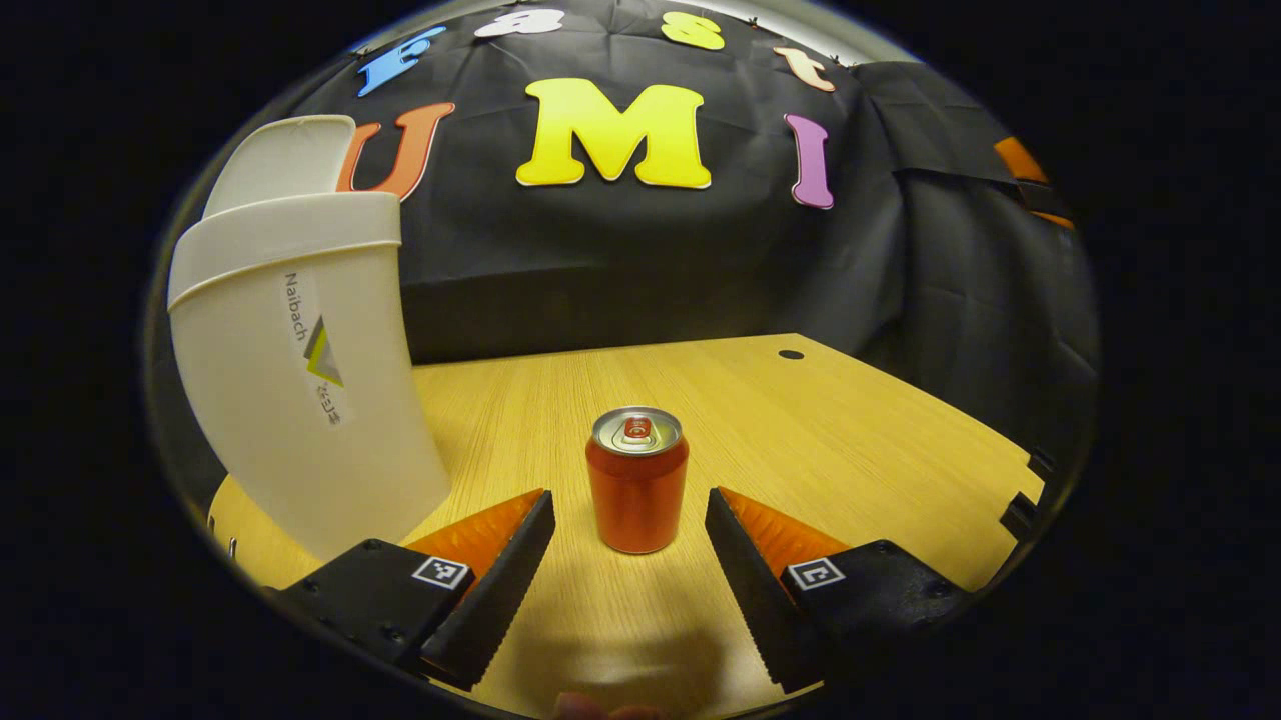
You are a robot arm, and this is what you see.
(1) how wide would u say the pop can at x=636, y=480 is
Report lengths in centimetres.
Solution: The pop can at x=636, y=480: about 5.4 centimetres.
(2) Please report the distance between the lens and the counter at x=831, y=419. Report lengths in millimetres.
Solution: That's 351 millimetres.
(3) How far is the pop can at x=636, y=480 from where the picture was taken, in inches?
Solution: Roughly 6.3 inches from the viewpoint.
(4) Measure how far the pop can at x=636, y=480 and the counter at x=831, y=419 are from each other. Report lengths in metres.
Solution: The distance is about 0.309 metres.
